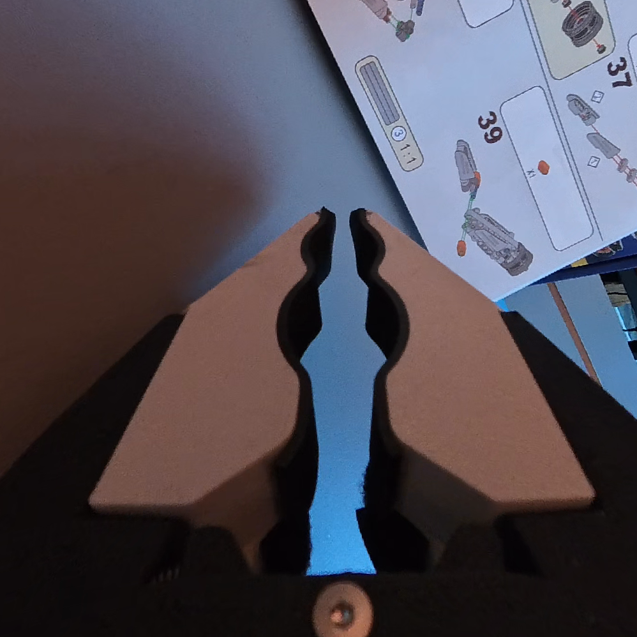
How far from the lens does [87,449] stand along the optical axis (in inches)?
2.98

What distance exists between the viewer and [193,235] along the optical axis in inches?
5.07

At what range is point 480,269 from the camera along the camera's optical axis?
220 mm

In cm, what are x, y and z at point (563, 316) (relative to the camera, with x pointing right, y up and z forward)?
(19.1, 0.4, 38.7)

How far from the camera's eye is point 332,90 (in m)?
0.19

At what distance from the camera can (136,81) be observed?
0.12 meters

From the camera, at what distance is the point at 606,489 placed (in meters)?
0.07

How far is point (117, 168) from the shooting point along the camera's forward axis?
11.6 centimetres

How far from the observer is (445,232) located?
0.700 ft

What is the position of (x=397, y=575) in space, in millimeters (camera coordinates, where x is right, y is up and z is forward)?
(9, -26, 56)

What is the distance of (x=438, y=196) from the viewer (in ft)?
0.68
